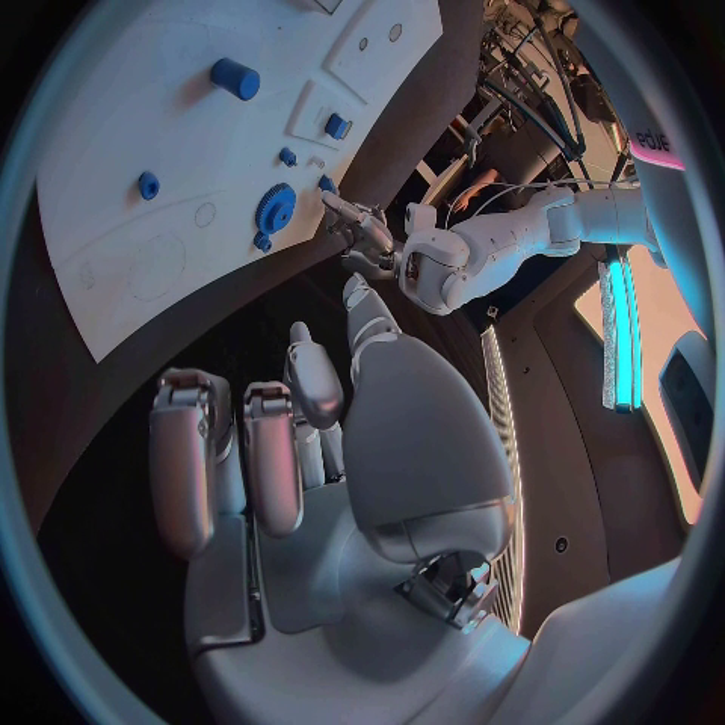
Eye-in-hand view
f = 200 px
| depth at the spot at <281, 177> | 0.196 meters |
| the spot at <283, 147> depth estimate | 0.163 meters |
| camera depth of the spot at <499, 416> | 1.490 meters |
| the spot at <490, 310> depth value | 2.281 meters |
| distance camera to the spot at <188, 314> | 0.217 meters |
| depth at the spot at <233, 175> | 0.140 meters |
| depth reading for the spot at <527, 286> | 2.078 meters |
